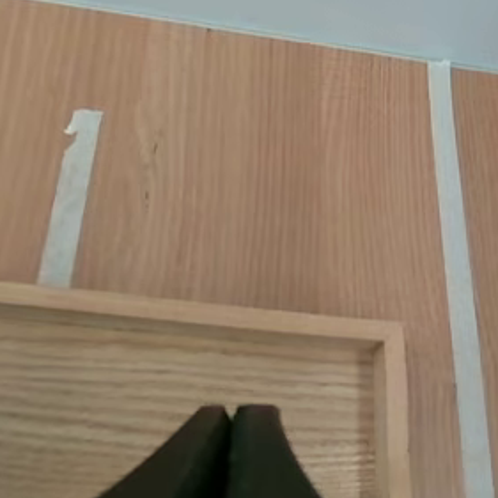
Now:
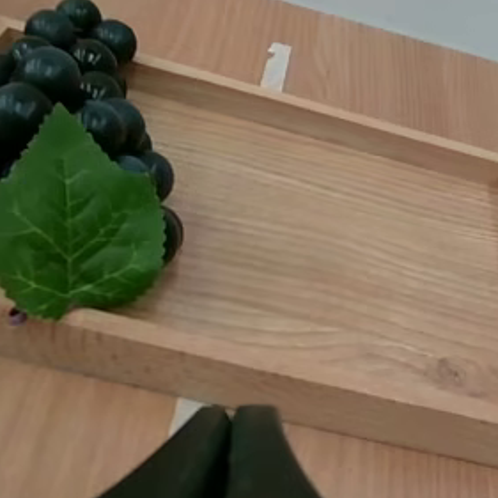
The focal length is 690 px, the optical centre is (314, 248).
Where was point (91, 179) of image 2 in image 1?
out of view
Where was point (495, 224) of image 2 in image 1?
[361, 427]
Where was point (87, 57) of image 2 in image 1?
out of view
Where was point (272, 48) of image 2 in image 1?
[72, 124]
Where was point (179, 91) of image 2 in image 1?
out of view
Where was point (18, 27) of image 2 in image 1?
out of view
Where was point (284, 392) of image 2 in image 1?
out of view
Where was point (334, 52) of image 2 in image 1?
[165, 104]
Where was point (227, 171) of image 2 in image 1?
out of view
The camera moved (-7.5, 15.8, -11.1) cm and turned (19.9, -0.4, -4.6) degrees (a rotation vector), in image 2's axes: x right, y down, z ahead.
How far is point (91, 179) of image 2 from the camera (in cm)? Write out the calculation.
In image 1: out of view, so can't triangulate
Depth ≈ 20.6 cm
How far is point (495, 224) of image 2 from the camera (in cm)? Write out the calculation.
In image 1: (361, 427)
Lens distortion: small
Corrected for the turn = (361, 427) rotated by (-19.9, 0.4, 4.6) degrees = (347, 725)
Shift in y = 725 − 224 = 501 px
Pixels from centre = 725 − 248 = 477 px
Depth = (focal length × move down − pixels from centre × move ahead) / shift = (690 × 15.8 − 477 × (-11.1)) / 501 = (10902 − (-5294.7)) / 501 = 16196.7 / 501 = 32.3 cm
